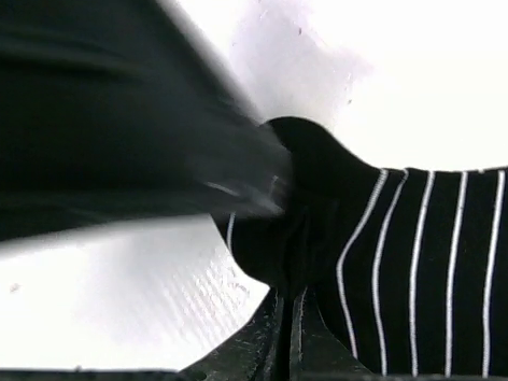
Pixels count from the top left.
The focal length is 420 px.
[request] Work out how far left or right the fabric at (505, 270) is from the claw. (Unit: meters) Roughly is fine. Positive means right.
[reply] 0.07
